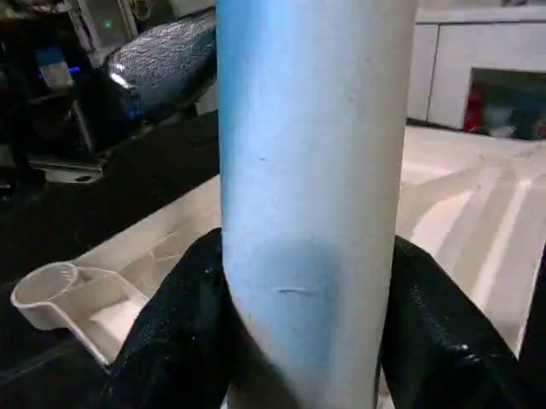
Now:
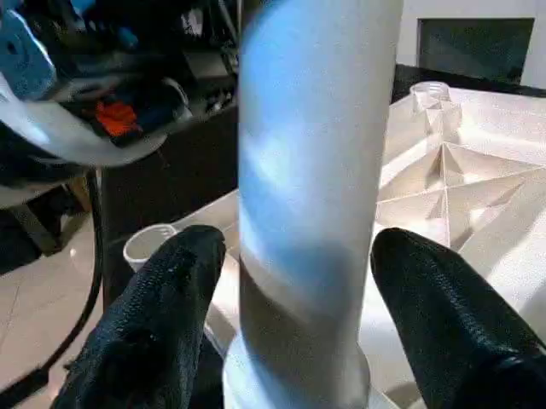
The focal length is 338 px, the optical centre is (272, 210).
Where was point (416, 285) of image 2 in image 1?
on the gripper
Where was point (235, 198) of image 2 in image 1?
[142, 227]
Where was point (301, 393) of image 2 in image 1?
out of view
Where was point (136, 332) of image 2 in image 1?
on the gripper
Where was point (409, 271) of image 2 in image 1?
on the gripper
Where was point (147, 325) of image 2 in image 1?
on the gripper
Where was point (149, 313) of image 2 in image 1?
on the gripper
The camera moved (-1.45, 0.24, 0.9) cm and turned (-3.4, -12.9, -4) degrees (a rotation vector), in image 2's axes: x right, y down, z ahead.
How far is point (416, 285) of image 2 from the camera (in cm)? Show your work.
Match in image 1: it moves with the camera, so can't triangulate
Depth: about 8.1 cm
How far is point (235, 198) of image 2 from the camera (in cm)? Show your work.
Match in image 1: (142, 227)
Lens distortion: small
Without the rotation = (142, 227) rotated by (3.4, 12.9, 4) degrees = (224, 200)
Parallax in x = 224 - 235 = -11 px
Pixels from centre = 224 - 272 = -48 px
Depth = (focal length * move right - pixels from centre * move ahead) / parallax = (338 * (-1.45) - (-48) * 0.9) / (-11) = (-490.1 - (-43.2)) / (-11) = -446.9 / (-11) = 40.6 cm
